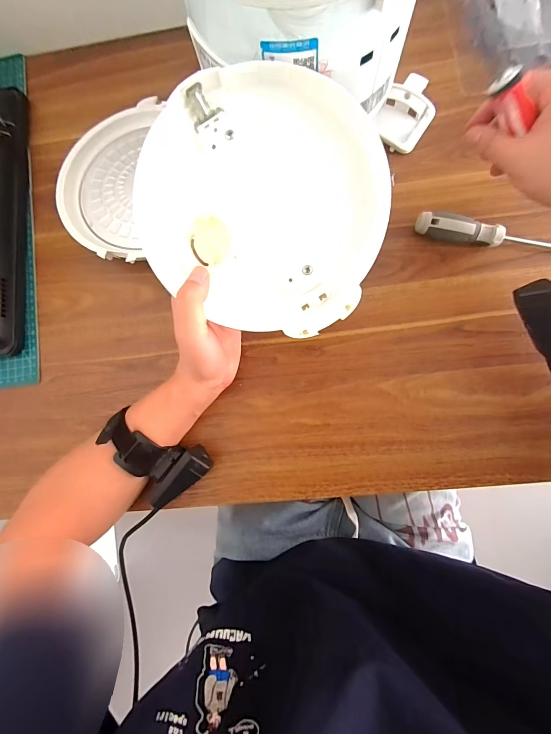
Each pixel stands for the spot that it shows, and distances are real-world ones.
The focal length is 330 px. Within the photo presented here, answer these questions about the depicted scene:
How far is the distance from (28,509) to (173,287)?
25.2 cm

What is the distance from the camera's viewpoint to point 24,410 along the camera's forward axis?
40.2 centimetres

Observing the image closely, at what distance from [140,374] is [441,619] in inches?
14.11

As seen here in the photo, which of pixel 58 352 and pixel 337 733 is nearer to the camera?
pixel 337 733

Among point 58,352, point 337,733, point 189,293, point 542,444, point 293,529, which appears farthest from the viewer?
point 293,529

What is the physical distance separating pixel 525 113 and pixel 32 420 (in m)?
0.582

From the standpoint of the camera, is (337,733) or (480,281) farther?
(480,281)

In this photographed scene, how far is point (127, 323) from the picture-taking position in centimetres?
39.0

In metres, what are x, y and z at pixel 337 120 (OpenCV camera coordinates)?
(0.051, -0.204, 0.264)

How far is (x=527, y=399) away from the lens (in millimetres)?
345

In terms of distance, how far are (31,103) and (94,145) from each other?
139 millimetres

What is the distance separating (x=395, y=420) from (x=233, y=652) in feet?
0.817

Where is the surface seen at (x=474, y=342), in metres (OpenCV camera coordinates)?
(0.215, -0.028, 0.357)

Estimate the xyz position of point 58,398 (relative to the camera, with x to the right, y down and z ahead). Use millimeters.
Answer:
(-262, 37, 397)

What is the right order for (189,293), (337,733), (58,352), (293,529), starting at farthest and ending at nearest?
1. (293,529)
2. (58,352)
3. (189,293)
4. (337,733)

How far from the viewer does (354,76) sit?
10.93 inches

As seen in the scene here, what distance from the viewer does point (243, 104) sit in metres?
0.265

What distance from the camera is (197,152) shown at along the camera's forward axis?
10.71 inches

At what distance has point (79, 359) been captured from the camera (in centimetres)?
39.2

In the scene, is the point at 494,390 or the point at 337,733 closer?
the point at 337,733

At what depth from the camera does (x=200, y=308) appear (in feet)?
0.874

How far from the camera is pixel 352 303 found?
0.894 ft

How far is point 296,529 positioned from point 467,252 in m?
0.403
